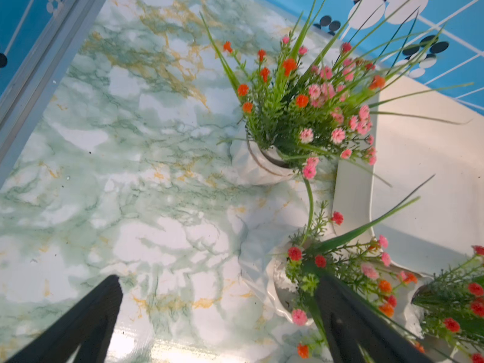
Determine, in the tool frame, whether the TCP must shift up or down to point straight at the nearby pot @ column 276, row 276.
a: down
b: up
a: down
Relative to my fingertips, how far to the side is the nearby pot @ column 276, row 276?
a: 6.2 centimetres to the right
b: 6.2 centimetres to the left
a: 6.2 centimetres to the right
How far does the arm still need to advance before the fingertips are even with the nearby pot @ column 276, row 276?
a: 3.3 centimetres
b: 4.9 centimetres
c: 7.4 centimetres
c: 7.4 centimetres
